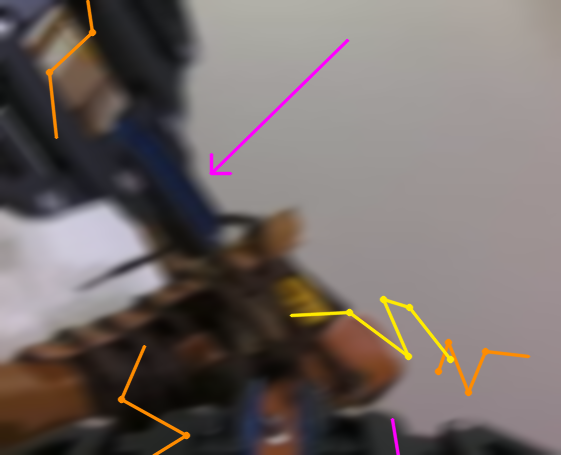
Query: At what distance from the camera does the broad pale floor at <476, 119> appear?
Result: 1.69 m
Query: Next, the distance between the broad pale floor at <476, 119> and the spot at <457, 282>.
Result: 0.59 m
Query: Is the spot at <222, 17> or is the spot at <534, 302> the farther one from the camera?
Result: the spot at <222, 17>
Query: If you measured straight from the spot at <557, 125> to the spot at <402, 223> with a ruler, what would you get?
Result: 0.68 m
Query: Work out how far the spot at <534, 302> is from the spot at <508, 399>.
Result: 0.36 m
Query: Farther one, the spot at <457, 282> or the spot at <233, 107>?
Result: the spot at <233, 107>
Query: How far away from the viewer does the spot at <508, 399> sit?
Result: 1.58 m
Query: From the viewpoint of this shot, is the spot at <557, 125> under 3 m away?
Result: yes
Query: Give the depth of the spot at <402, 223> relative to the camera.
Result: 1.77 m
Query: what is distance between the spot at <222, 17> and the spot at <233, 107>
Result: 0.45 m
